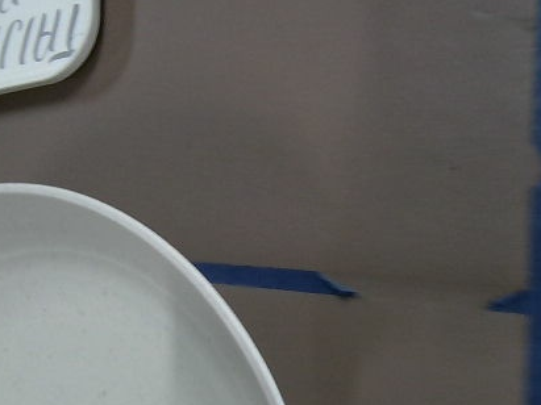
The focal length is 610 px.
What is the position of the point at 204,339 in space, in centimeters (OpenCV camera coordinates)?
(-1.9, 4.1, 17.8)

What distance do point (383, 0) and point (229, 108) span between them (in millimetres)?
87

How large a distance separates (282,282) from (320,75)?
0.319 feet

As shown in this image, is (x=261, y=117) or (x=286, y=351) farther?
(x=261, y=117)

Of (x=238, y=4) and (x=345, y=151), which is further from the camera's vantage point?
(x=238, y=4)

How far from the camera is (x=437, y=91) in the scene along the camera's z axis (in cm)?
26.2

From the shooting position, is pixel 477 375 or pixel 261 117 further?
pixel 261 117

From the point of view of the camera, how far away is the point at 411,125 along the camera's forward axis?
265 mm

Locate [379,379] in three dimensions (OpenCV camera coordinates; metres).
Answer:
(0.046, 0.075, 0.255)

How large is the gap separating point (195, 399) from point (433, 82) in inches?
6.56

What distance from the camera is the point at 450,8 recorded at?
265mm

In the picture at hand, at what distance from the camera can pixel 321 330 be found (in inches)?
10.56

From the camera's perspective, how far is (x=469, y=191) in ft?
0.824

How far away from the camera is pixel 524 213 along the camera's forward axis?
242 mm

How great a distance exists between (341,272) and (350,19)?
116 mm

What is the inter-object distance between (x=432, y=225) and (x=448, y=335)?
0.046 meters

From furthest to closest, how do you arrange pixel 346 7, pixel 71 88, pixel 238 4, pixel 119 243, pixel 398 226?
1. pixel 71 88
2. pixel 238 4
3. pixel 346 7
4. pixel 398 226
5. pixel 119 243

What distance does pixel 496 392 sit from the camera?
237 mm

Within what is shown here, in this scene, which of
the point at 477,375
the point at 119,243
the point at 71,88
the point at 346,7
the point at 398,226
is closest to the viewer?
the point at 119,243

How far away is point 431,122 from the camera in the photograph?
261 millimetres

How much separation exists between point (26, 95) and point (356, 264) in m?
0.223

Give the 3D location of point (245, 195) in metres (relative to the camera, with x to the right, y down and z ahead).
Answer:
(-0.012, -0.003, 0.293)

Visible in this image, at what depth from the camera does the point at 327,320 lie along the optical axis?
26.8cm
